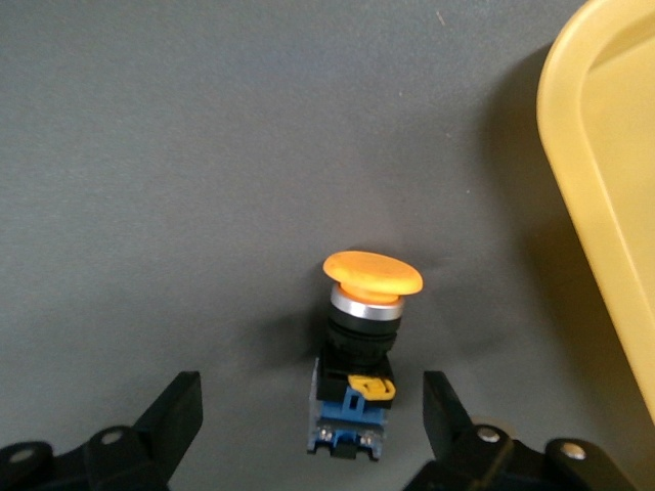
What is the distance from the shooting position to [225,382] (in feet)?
0.612

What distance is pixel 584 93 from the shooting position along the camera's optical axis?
0.156 m

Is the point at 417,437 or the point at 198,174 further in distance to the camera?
the point at 417,437

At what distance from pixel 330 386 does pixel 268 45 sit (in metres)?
0.135

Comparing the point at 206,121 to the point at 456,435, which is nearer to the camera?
the point at 456,435

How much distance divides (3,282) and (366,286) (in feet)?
0.525

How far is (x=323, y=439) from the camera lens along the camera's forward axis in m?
0.158

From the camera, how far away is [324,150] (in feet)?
0.540

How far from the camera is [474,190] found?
169 millimetres

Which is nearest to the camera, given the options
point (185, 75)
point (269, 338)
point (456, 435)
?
point (456, 435)

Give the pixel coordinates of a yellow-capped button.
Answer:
(373, 273)

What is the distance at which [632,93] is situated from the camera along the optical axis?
15.8 cm

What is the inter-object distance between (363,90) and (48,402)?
0.203 m

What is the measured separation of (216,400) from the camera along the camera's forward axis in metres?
0.188

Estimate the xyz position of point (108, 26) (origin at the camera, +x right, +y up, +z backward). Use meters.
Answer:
(-0.086, 0.086, -0.152)

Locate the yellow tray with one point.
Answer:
[603, 154]

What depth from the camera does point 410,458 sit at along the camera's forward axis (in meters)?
0.198

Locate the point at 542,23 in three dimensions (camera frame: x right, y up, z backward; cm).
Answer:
(8.4, 8.8, -15.4)

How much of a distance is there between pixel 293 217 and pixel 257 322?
51 mm
